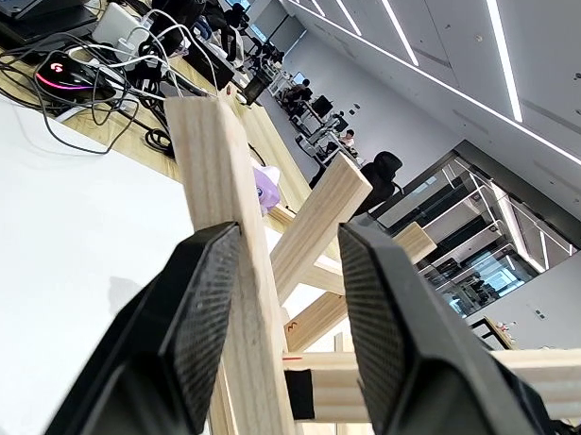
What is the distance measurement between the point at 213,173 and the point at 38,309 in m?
0.22

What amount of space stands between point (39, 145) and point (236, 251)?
14.11 inches

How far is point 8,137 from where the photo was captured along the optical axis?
297 millimetres

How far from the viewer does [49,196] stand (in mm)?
288

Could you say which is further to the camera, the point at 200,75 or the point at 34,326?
the point at 200,75

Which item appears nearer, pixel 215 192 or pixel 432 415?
pixel 432 415

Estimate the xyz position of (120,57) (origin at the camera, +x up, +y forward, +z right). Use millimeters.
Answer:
(288, 521, -305)

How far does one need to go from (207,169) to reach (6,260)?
233mm

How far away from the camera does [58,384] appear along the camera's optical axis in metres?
0.19

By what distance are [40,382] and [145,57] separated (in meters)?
0.52

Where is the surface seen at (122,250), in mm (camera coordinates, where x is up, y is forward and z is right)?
(-36, 307, -180)

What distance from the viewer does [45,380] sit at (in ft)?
0.62

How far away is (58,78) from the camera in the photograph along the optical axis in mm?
381

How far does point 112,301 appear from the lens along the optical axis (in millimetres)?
261

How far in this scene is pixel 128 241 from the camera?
322 millimetres

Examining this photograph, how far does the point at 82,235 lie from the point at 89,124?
0.709ft

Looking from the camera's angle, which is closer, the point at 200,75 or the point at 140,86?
the point at 140,86

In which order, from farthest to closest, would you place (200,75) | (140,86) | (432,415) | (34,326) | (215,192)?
(200,75)
(140,86)
(34,326)
(215,192)
(432,415)

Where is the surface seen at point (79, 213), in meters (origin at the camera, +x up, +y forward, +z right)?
(0.004, 0.300, -0.220)

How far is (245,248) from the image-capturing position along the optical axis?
0.326 ft

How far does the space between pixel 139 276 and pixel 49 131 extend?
21.4 cm

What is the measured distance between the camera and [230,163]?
0.325 ft

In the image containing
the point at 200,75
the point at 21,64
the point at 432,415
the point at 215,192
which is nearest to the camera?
the point at 432,415
